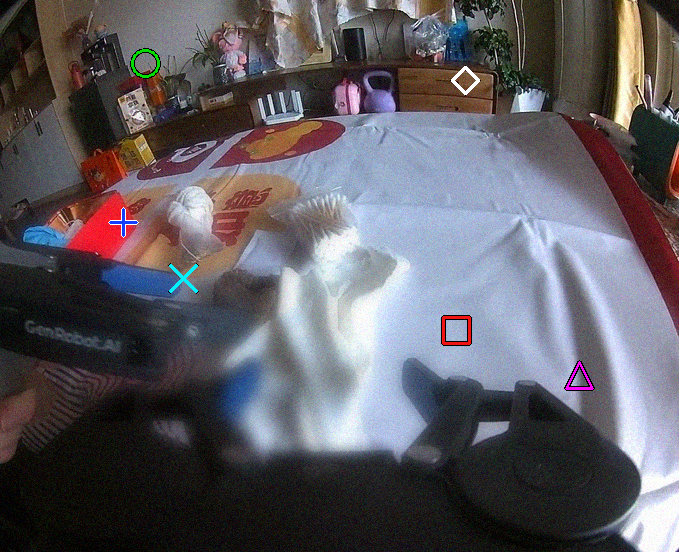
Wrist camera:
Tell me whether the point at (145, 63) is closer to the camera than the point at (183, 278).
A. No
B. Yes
A
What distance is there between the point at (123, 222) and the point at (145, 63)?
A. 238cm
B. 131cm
A
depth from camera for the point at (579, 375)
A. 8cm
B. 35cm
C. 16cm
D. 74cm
C
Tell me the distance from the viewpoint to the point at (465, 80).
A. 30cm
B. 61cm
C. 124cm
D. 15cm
C
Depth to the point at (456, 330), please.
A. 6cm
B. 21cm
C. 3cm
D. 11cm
B
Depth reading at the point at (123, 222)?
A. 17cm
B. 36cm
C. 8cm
B
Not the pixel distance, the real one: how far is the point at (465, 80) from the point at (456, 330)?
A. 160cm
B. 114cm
A
